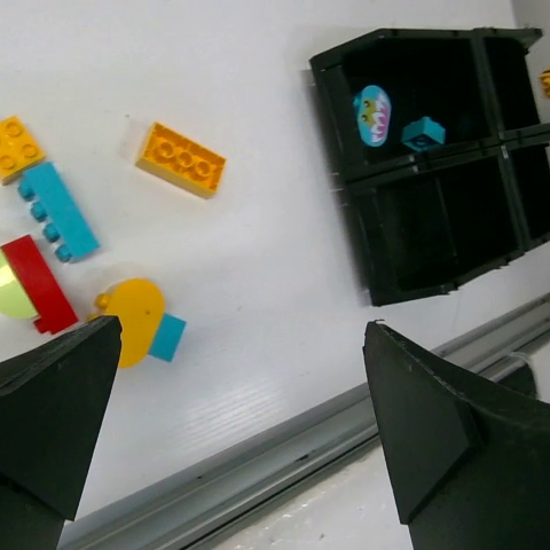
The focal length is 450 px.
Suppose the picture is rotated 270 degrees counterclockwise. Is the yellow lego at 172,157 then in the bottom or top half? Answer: Top
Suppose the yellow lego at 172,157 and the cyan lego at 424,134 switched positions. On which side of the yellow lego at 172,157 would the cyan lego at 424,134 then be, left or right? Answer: Left
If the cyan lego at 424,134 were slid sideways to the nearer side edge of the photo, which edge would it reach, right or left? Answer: Right
